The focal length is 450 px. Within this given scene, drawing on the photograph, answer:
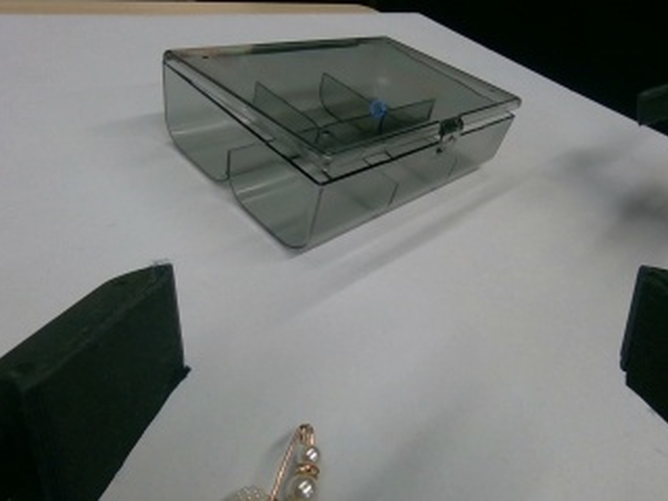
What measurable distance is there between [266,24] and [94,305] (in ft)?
1.492

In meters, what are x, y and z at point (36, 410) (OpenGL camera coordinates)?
(-0.035, -0.019, -0.054)

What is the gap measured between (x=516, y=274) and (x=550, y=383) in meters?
0.068

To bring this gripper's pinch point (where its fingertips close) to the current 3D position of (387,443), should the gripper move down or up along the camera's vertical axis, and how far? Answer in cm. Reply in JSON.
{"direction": "down", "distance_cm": 6.0}

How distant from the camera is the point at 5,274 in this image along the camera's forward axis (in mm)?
174

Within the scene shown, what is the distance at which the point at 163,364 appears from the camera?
0.267ft

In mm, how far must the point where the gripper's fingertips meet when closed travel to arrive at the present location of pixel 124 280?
62

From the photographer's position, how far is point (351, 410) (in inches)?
6.37

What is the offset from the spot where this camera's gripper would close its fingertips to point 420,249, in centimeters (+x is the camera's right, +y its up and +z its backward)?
(2.9, 0.7, -12.8)

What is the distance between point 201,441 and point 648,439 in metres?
0.176

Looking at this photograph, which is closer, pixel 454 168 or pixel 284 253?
pixel 284 253

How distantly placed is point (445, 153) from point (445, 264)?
6.4 centimetres

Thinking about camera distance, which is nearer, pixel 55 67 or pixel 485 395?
pixel 485 395

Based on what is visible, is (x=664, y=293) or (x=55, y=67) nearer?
(x=664, y=293)

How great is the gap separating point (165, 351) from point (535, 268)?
0.726ft

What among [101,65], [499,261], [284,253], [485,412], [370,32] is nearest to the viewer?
[485,412]

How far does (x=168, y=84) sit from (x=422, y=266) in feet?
0.531

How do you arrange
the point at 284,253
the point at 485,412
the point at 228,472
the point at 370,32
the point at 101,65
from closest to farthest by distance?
the point at 228,472 < the point at 485,412 < the point at 284,253 < the point at 101,65 < the point at 370,32

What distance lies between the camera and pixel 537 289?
0.776 ft

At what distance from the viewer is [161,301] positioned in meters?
0.079

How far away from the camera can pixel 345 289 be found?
0.675 ft

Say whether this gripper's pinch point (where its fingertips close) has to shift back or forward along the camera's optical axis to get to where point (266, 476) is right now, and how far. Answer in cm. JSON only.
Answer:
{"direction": "forward", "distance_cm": 2.8}

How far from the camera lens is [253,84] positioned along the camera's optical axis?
11.13 inches

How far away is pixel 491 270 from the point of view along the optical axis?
0.239 meters

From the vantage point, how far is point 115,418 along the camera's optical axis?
69 mm

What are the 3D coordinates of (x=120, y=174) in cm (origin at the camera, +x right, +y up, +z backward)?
(-10.7, 3.8, -23.2)

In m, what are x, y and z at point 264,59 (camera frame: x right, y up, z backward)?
(-0.042, 0.116, -0.277)
